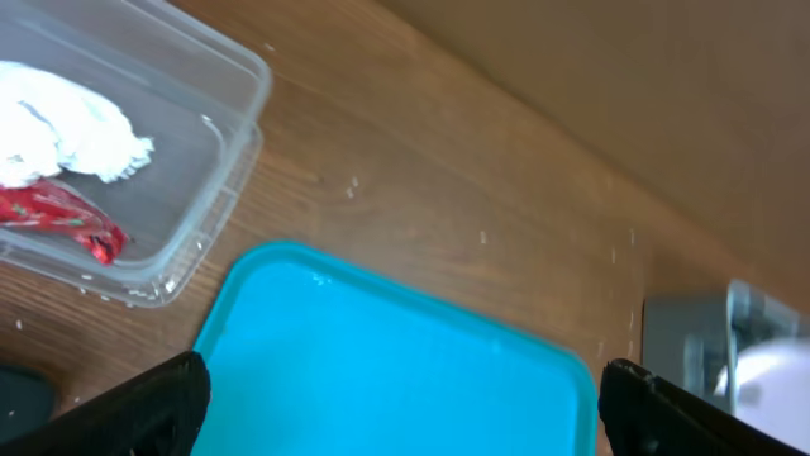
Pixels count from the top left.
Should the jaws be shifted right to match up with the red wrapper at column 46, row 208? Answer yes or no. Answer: no
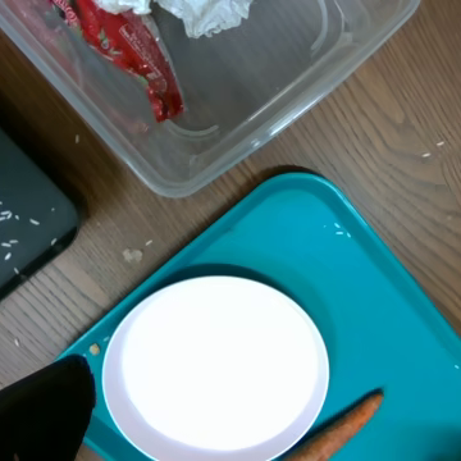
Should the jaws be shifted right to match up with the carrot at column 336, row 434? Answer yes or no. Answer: yes
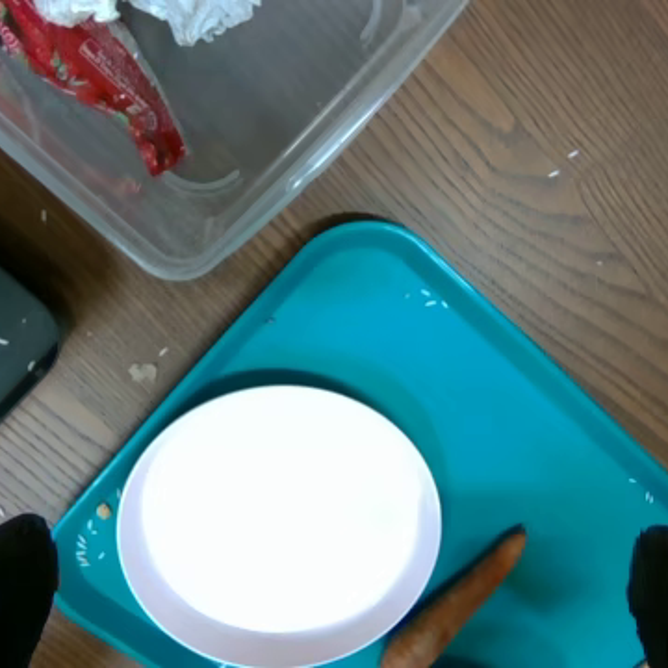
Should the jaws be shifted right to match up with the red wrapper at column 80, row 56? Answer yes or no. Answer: no
